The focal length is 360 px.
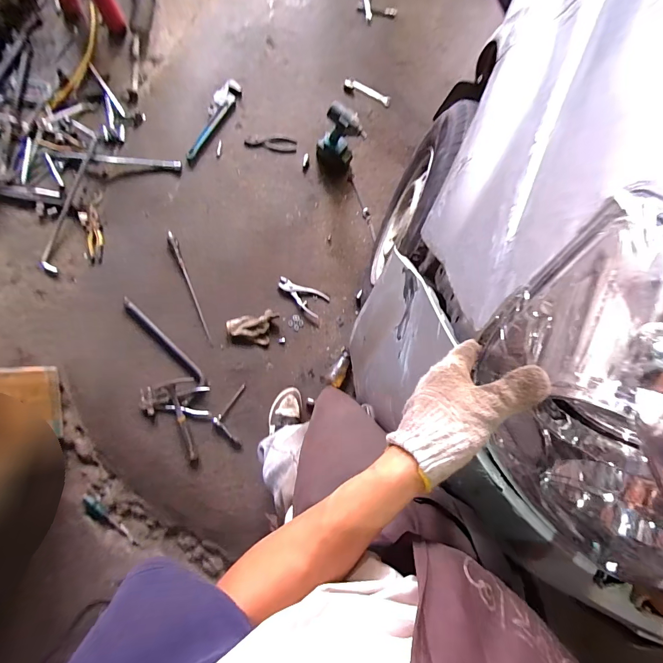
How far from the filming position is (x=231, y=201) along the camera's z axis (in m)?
1.366

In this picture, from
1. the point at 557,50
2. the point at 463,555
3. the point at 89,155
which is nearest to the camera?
the point at 463,555

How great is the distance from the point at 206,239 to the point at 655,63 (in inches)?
51.22

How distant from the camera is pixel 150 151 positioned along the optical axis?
1340 millimetres

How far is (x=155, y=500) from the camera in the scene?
4.327ft

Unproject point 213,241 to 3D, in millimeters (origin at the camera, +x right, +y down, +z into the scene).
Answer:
(-449, -342, 1355)

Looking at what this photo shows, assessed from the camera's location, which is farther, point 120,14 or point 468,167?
point 120,14

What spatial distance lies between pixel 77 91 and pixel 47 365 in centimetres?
100.5

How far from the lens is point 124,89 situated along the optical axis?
1348mm

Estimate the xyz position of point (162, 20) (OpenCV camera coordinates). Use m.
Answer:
(-0.655, -1.207, 1.377)

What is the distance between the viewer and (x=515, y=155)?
0.427 m

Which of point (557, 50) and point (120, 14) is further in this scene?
point (120, 14)

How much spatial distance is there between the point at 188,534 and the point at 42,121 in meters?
1.595

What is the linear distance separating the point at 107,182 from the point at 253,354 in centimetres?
83.6

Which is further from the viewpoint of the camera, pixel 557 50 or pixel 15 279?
pixel 15 279

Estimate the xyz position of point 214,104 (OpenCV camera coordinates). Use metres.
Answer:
(-0.442, -0.858, 1.343)

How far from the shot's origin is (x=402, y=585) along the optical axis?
287mm

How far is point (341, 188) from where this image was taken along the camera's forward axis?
1.421 m

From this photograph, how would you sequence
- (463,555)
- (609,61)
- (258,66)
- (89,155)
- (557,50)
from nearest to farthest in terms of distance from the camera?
(463,555), (609,61), (557,50), (89,155), (258,66)

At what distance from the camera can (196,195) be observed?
134.6 cm

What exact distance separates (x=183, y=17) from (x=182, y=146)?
511 mm

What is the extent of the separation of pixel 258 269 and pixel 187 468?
783 mm

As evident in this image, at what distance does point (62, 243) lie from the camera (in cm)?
129.0
